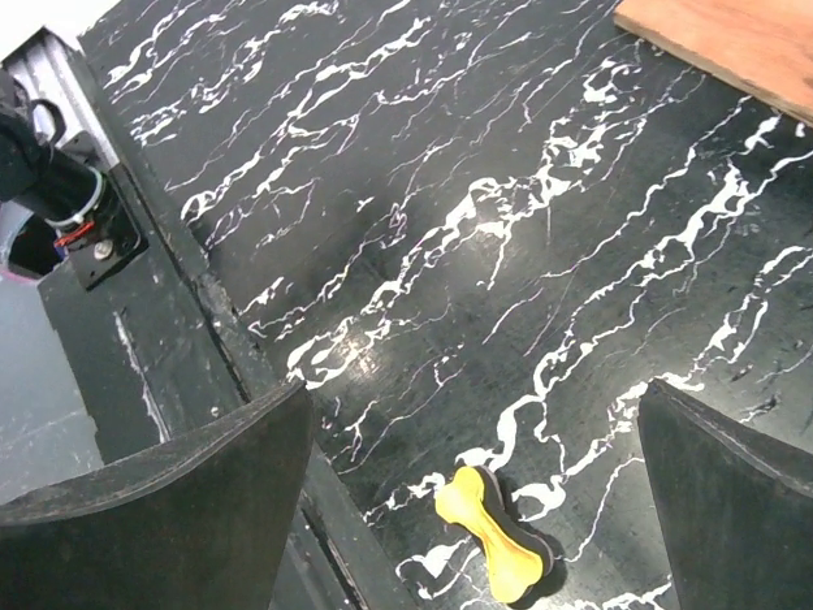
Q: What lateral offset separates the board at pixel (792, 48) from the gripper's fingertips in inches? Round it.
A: right 9 inches
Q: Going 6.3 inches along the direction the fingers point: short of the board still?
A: yes
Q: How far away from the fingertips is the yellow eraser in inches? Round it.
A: 7 inches
